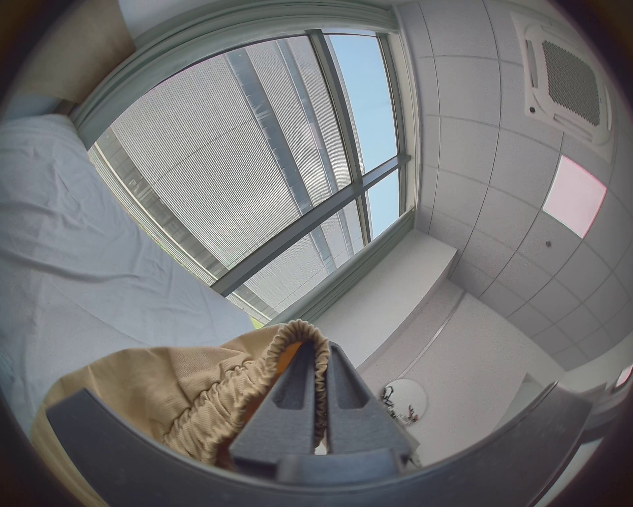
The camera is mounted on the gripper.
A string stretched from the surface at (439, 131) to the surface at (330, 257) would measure 187 cm.
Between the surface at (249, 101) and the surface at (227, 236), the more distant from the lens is the surface at (227, 236).
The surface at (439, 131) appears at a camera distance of 133 cm.
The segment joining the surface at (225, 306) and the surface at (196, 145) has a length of 111 cm.
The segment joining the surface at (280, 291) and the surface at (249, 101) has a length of 163 cm.
